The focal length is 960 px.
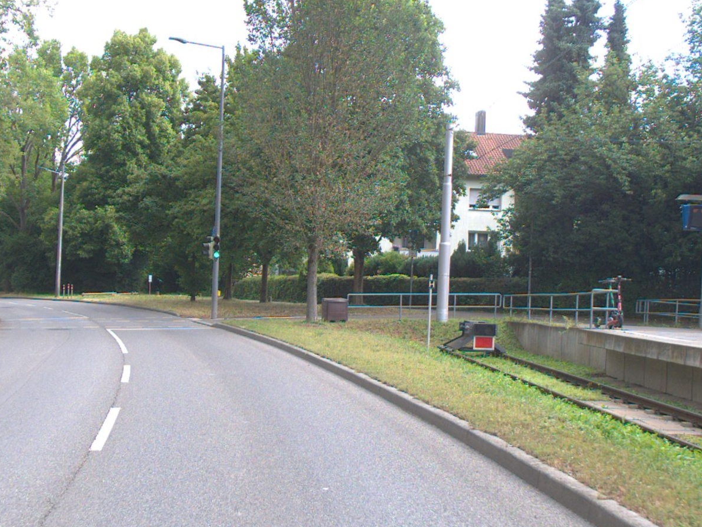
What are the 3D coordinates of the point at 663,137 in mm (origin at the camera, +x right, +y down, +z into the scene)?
(12091, -4657, 37985)

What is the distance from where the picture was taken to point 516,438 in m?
8.62

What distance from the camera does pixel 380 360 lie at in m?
16.5

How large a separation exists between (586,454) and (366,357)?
9.17m

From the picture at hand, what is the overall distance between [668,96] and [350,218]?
17.4m

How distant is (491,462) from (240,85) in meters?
20.6

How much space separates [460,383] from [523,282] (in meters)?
30.2

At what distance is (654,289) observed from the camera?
41.6 m

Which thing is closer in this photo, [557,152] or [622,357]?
[622,357]

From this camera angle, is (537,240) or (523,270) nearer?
(537,240)

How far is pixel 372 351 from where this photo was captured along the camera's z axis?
1864 cm

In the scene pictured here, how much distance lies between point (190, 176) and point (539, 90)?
17113mm

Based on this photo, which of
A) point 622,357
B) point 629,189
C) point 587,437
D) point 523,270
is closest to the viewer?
point 587,437

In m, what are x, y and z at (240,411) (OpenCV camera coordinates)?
(-1.35, 1.72, 11.57)

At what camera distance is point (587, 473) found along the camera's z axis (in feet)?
23.5

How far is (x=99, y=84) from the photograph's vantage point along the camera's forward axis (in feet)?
255

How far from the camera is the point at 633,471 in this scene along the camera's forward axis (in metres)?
7.07

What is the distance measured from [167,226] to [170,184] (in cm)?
197

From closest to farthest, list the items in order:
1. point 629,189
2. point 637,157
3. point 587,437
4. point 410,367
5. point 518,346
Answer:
point 587,437, point 410,367, point 518,346, point 637,157, point 629,189

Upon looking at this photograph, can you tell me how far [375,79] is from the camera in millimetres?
28621

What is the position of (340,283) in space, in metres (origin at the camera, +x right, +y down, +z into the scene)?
(-0.60, 1.06, 53.12)

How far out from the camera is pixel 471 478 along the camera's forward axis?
7.69 metres

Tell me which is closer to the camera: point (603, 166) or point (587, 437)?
point (587, 437)
